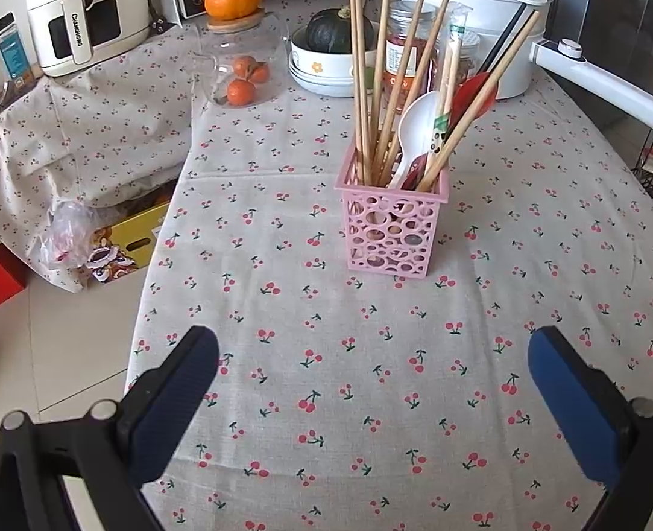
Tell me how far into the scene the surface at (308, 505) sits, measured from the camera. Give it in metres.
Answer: It's about 0.212 metres away.
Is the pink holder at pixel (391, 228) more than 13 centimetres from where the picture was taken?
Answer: yes
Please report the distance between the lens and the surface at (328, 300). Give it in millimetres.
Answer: About 309 millimetres.
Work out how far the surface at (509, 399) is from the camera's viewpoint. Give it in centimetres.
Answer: 24.0 centimetres or so.
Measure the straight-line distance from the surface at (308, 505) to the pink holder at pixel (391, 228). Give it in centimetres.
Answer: That's roughly 20.9 centimetres.
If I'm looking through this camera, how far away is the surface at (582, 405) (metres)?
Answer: Looks like 0.070 metres.
